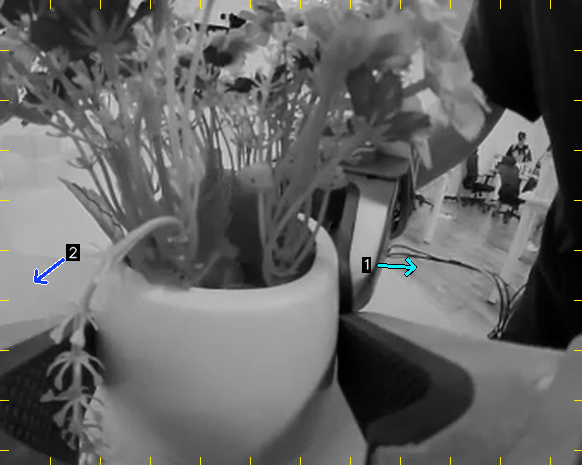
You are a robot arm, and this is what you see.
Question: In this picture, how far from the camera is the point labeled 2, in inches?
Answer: 7.4 inches.

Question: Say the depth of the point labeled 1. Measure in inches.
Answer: 85.2 inches.

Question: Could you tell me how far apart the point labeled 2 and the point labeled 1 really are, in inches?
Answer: 92.8 inches.

